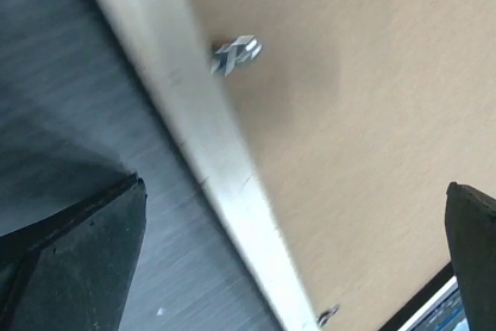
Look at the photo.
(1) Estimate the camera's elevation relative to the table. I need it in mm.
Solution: The camera is at 105 millimeters.
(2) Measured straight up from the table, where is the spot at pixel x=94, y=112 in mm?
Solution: It's 0 millimeters up.
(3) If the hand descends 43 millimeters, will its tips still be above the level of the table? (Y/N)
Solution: N
